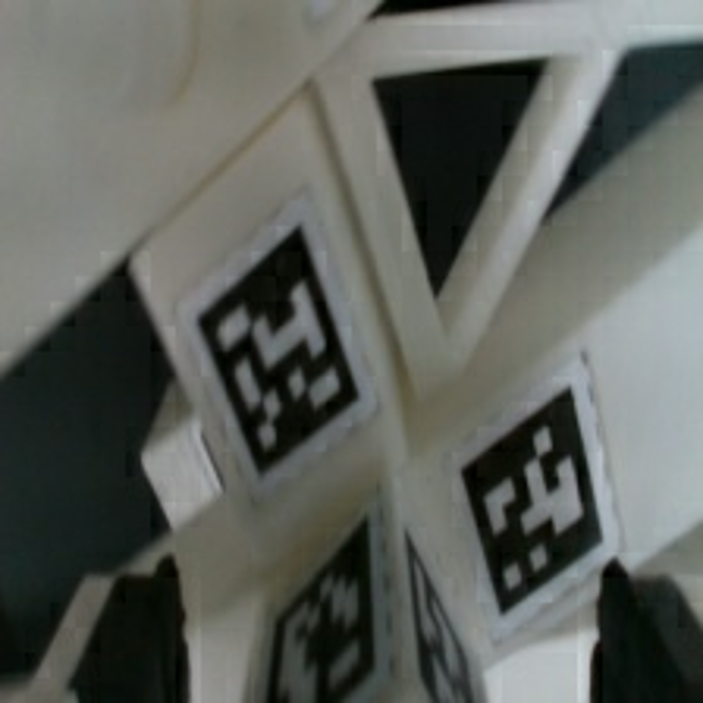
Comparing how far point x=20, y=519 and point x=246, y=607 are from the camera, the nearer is point x=246, y=607.
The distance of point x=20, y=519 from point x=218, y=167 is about 179 mm.
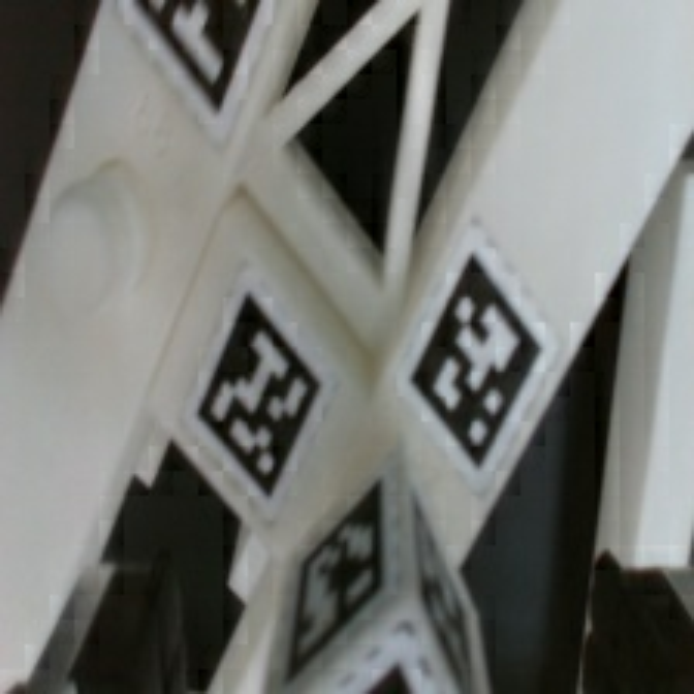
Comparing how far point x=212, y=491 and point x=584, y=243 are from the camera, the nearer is point x=584, y=243.
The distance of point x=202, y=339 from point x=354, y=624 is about 51 mm.
